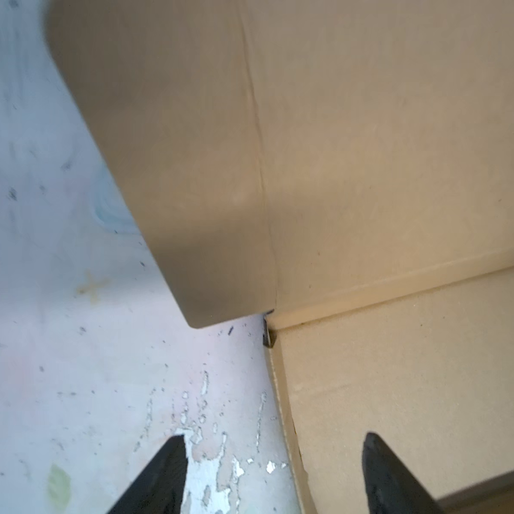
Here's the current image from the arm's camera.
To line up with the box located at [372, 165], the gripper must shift right.
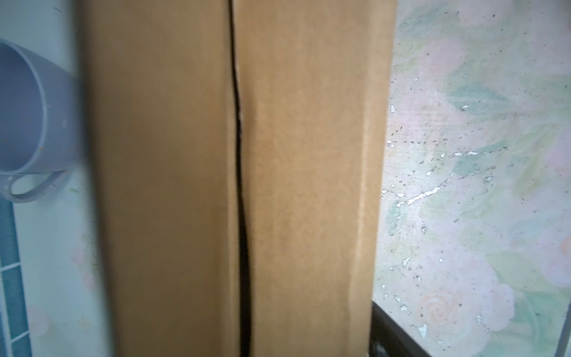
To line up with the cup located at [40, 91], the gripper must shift left.
